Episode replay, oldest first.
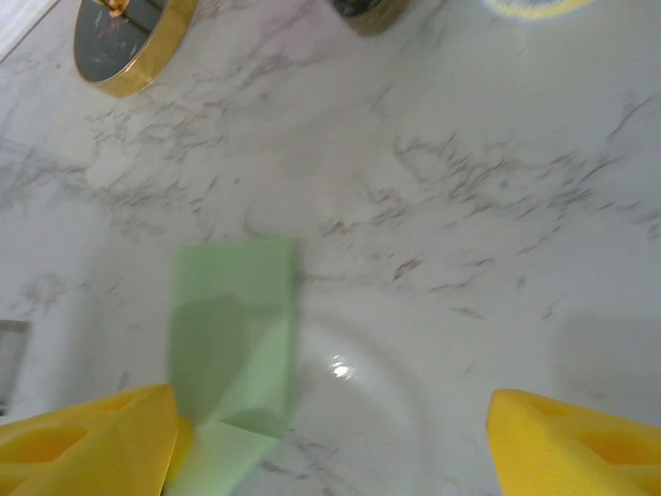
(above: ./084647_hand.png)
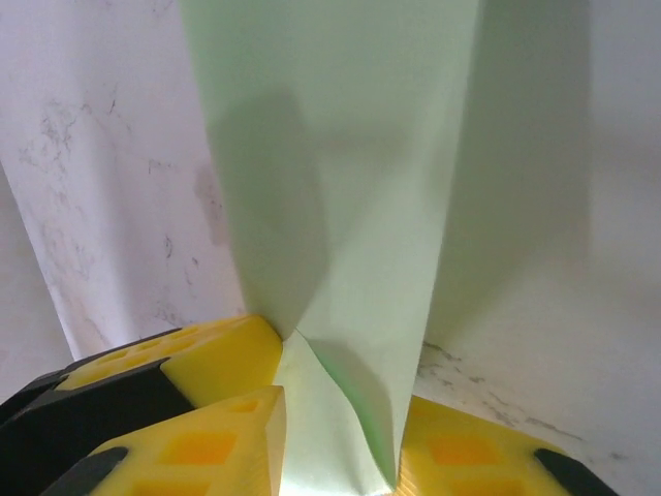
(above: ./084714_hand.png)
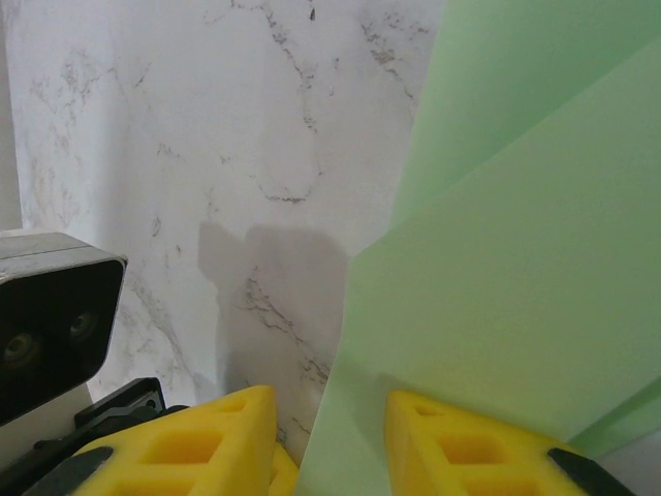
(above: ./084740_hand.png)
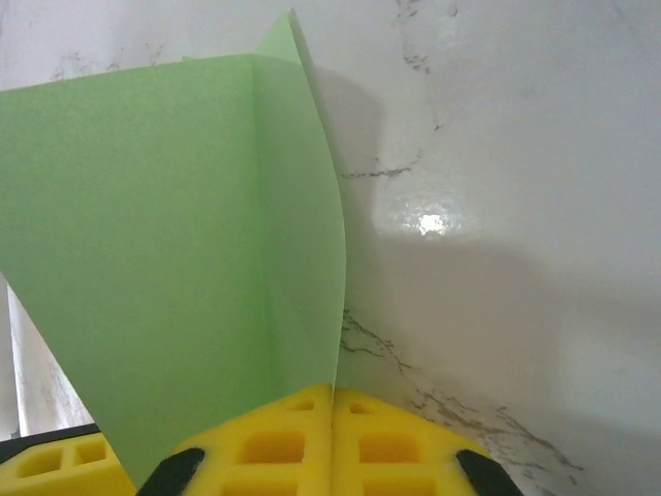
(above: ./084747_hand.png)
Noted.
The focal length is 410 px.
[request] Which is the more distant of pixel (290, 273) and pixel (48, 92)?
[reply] Pixel (290, 273)
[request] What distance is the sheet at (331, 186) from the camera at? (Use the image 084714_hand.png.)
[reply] 0.101 meters
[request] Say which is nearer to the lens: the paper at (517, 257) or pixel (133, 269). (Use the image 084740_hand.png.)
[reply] The paper at (517, 257)
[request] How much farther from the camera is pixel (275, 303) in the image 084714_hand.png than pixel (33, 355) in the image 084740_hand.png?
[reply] 0.029 meters
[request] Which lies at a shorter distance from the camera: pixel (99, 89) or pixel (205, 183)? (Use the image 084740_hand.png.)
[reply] Pixel (205, 183)
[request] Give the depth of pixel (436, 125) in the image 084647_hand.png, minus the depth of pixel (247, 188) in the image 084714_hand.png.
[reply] 0.061 meters
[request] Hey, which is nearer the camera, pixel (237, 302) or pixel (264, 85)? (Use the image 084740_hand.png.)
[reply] Pixel (264, 85)
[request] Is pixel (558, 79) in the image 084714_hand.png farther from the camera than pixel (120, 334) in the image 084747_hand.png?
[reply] Nope
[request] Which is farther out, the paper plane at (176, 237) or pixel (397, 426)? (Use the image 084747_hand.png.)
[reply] The paper plane at (176, 237)
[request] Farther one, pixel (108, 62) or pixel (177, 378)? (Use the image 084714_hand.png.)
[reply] Pixel (108, 62)
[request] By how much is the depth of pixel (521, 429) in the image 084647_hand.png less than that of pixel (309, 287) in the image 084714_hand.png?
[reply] 0.041 meters
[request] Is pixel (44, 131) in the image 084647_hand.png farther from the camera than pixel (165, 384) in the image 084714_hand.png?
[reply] Yep
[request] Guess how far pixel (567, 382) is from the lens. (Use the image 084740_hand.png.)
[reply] 0.070 meters
